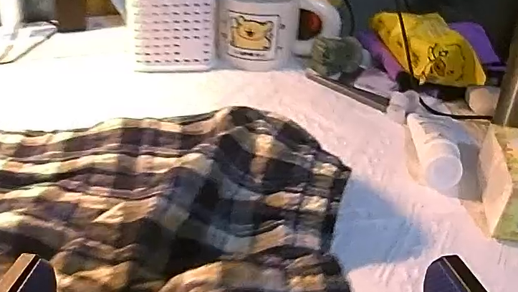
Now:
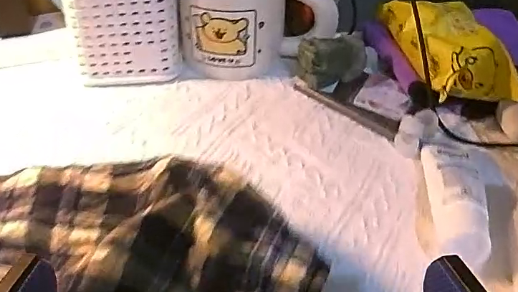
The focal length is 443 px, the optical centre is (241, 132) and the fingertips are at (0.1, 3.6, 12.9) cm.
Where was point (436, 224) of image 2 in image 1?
[421, 159]
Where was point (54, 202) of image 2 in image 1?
[137, 141]
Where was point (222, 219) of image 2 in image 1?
[276, 136]
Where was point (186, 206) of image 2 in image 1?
[248, 132]
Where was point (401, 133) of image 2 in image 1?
[391, 105]
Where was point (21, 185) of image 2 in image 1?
[107, 129]
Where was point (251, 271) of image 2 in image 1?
[299, 168]
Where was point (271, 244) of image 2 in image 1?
[310, 153]
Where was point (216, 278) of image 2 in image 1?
[274, 175]
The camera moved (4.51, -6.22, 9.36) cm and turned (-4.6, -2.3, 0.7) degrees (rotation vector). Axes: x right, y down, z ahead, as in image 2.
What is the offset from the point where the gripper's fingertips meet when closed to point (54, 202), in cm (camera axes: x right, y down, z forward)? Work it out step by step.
Match in image 1: (137, 141)
Lens distortion: too large to triangulate
Depth ~ 24.7 cm
Right of the camera ~ -11.2 cm
Down from the camera ~ 4.2 cm
Offset = (right, down, depth) - fingertips = (-11.2, 4.2, 24.7) - (0.1, 3.6, 12.9) = (-11.3, 0.6, 11.8) cm
Between the fingers? no
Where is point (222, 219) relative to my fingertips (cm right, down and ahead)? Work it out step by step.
Match in image 1: (276, 136)
Lens distortion: small
Corrected for the turn = (276, 136) rotated by (4.6, 2.3, -0.7) degrees = (294, 100)
Shift in y = 100 - 219 = -119 px
Pixels from centre = 100 - 132 = -32 px
Depth = (focal length * move down - pixels from centre * move ahead) / shift = (443 * (-6.22) - (-32) * 9.36) / (-119) = (-2755.46 - (-299.52)) / (-119) = -2455.94 / (-119) = 20.6 cm
Right of the camera = (x - centre x) * depth / focal length = (222 - 241) * 20.6 / 443 = -0.9 cm
Down from the camera = (y - centre y) * depth / focal length = (219 - 132) * 20.6 / 443 = 4.0 cm
Offset = (right, down, depth) - fingertips = (-0.9, 4.0, 20.6) - (0.1, 3.6, 12.9) = (-1.0, 0.4, 7.7) cm
Between the fingers? no
